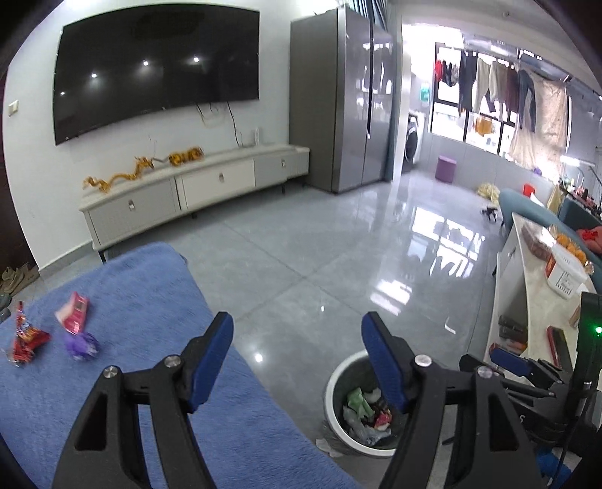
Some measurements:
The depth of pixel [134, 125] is 1.1 m.
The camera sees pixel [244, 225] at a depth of 1.5 m.
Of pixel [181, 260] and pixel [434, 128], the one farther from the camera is pixel [434, 128].
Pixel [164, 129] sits 1.2 m from the camera.
